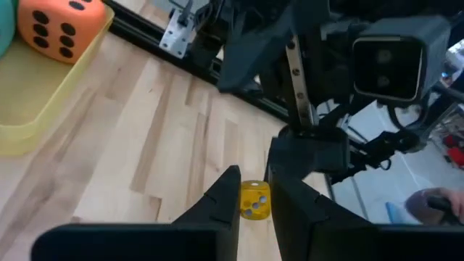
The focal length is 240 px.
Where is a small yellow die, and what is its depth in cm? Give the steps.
Location: (254, 201)
Edges: (255, 180), (255, 220)
Apparent size = 220 − 180 = 40 px
Physical size ≈ 1.7 cm
Distance from the camera = focal length × physical size / apparent size = 240 × 1.7 / 40 = 10.2 cm
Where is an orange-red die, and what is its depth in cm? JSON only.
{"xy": [61, 30], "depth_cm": 29.4}
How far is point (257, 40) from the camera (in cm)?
11.8
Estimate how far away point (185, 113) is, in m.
0.418
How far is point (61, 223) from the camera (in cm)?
23.3
